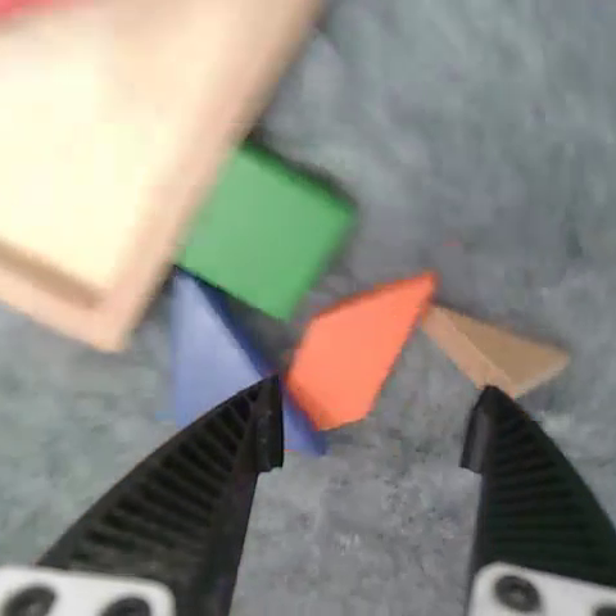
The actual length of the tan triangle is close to 3.6 centimetres.
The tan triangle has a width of 1.9 centimetres.
